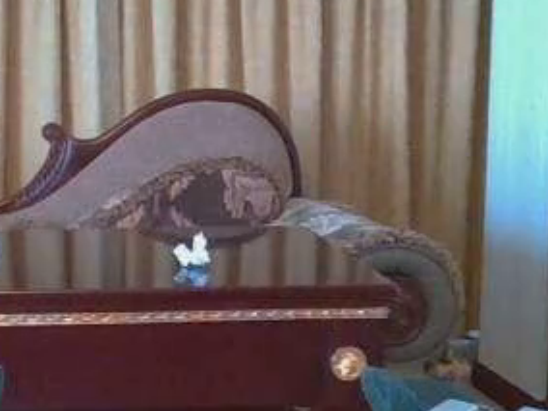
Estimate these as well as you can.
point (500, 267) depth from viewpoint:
278.0 centimetres
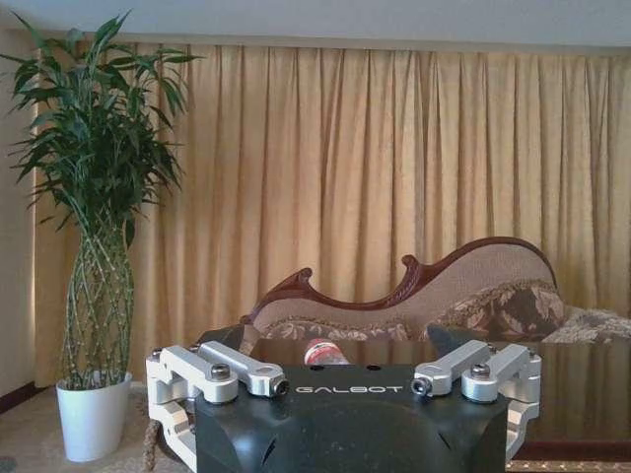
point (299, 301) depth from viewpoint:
205.1 centimetres
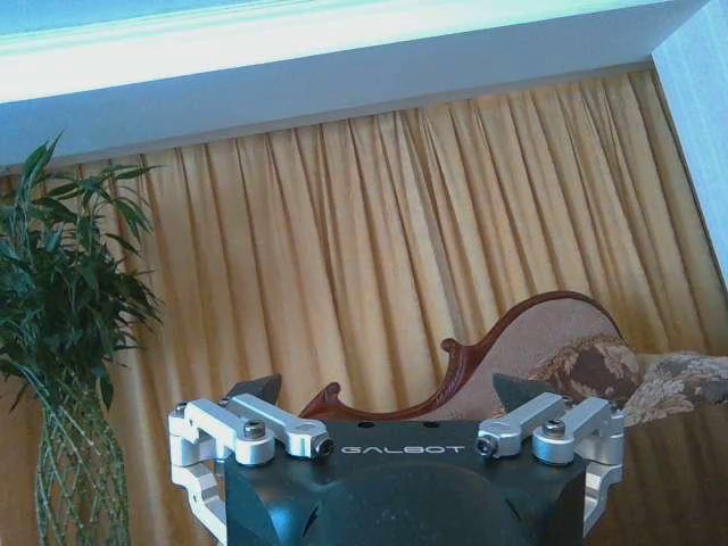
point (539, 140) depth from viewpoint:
282.9 centimetres
